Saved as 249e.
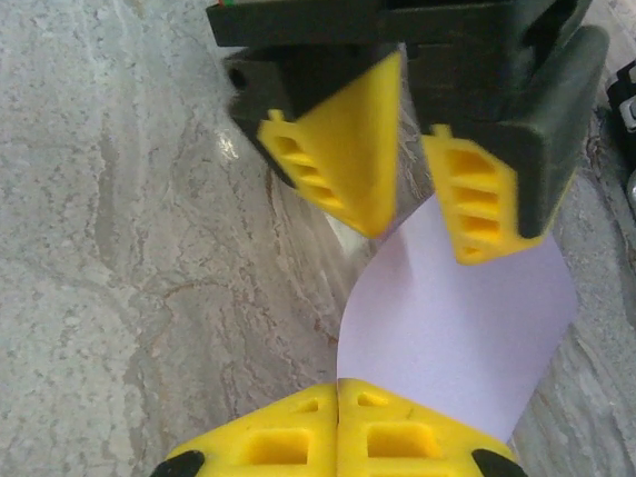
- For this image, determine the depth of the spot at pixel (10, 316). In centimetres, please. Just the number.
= 11.6
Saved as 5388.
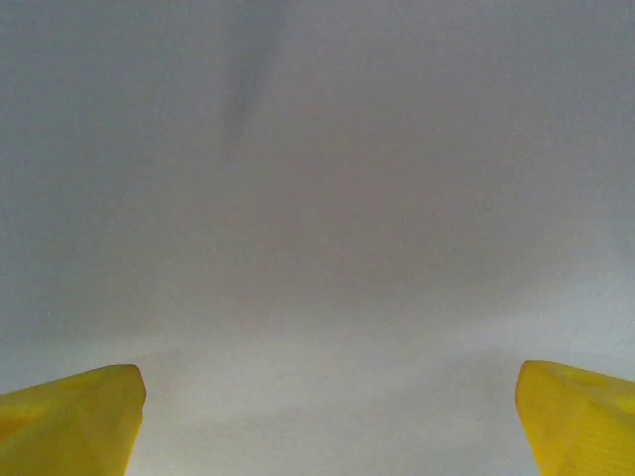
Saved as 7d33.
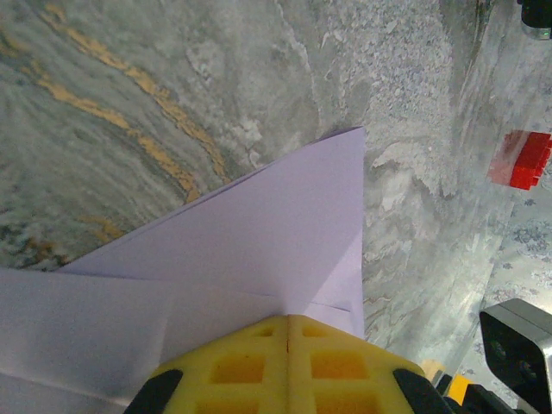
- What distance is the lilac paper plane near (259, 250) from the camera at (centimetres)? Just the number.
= 7.7
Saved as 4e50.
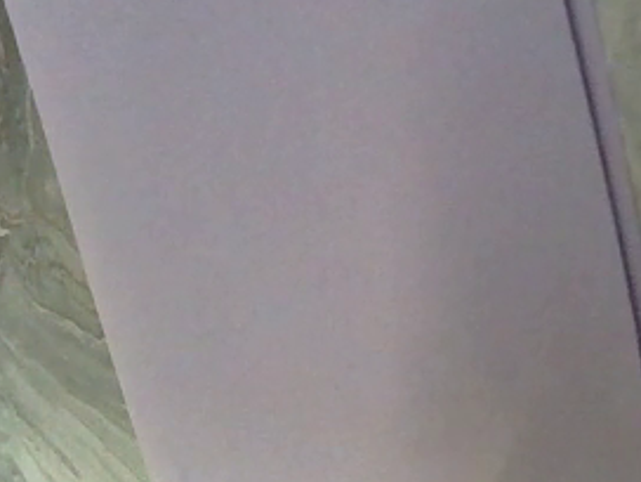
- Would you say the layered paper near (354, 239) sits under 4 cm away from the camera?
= no
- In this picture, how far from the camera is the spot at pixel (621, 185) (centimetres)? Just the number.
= 6.0
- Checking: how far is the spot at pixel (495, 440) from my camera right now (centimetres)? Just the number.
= 7.6
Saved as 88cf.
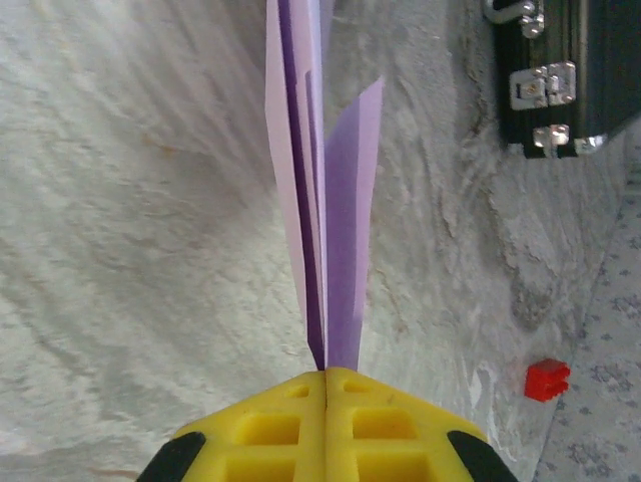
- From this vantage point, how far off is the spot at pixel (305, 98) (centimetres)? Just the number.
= 9.3
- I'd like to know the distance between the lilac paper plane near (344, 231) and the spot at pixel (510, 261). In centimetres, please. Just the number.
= 29.8
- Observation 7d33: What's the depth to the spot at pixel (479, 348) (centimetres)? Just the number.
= 62.1
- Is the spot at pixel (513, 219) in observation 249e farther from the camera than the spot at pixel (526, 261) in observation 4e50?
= yes
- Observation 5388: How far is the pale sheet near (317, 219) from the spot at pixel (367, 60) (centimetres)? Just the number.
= 3.8
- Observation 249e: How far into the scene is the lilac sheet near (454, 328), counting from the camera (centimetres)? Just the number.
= 17.7
